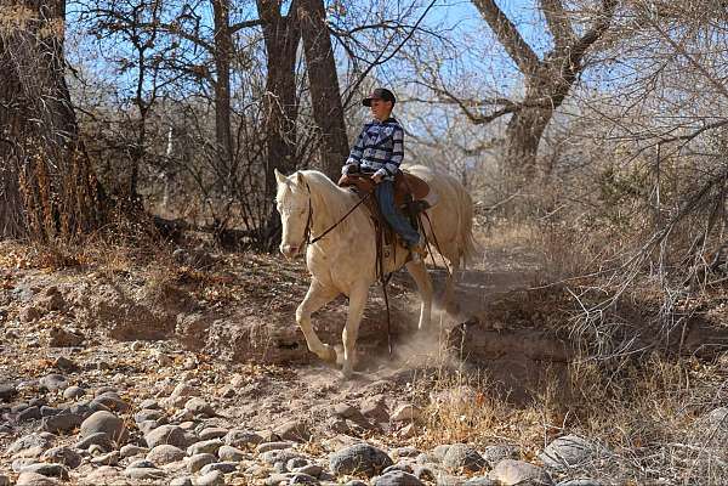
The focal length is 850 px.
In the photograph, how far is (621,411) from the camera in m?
7.17

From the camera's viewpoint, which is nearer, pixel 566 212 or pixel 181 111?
pixel 181 111

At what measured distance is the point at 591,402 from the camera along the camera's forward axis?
302 inches

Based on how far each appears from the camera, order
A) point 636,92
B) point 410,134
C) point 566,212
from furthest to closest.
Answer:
point 410,134, point 566,212, point 636,92

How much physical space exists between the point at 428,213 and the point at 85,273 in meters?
4.19

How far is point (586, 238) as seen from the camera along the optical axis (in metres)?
11.8

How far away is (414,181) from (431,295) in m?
1.41

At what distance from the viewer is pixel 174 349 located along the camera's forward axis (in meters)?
9.13

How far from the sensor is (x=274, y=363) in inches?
355

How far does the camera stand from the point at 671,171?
370 inches

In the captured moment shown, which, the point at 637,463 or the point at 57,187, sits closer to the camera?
the point at 637,463

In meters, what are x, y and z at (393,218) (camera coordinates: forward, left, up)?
(8.50, -0.30, 0.25)

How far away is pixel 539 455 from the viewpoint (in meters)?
6.53

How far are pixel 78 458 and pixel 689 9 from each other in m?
6.54

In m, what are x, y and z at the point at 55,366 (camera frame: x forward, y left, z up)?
(8.43, 3.08, -1.23)

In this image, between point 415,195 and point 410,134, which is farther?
point 410,134

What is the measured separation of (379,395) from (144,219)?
4.78 meters

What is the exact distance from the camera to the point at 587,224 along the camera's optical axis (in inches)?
508

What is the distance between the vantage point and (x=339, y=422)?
287 inches

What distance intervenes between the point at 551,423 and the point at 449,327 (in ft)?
7.93

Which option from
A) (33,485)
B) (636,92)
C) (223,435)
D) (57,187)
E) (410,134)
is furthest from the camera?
(410,134)

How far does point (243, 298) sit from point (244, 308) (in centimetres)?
24

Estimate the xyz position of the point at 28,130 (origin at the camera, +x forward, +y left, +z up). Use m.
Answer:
(11.47, 4.55, 1.52)
